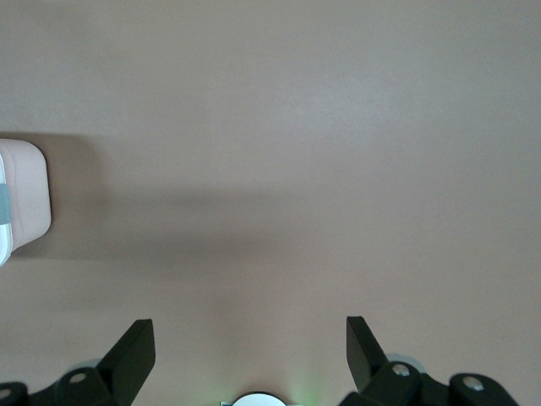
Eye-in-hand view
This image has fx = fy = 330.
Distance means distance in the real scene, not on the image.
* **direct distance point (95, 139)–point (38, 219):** 0.18 m
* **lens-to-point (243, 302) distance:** 0.68 m
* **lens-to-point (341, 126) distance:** 0.61 m
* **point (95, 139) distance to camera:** 0.63 m
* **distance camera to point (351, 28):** 0.57 m
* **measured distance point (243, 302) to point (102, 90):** 0.50 m
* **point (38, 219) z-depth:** 0.61 m
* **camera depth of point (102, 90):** 0.61 m
